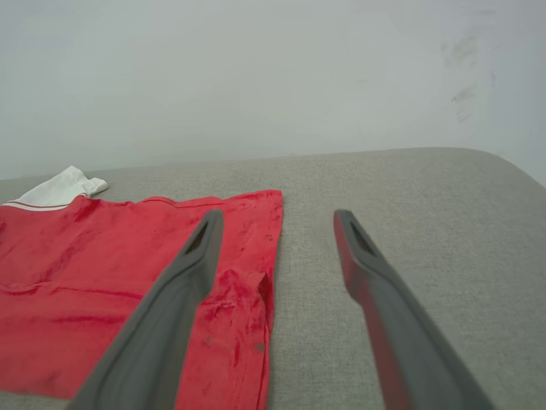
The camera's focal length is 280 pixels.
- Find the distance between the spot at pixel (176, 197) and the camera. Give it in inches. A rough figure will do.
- It's about 15 inches away.
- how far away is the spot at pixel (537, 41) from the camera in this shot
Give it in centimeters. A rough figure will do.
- Roughly 48 centimeters.
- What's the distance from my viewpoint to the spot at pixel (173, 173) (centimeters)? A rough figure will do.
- The depth is 44 centimeters.
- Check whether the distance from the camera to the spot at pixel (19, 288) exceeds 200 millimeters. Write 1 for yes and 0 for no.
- 1
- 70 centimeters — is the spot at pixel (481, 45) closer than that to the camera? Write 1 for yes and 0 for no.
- 1
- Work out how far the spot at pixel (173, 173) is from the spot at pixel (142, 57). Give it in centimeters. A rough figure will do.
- About 27 centimeters.
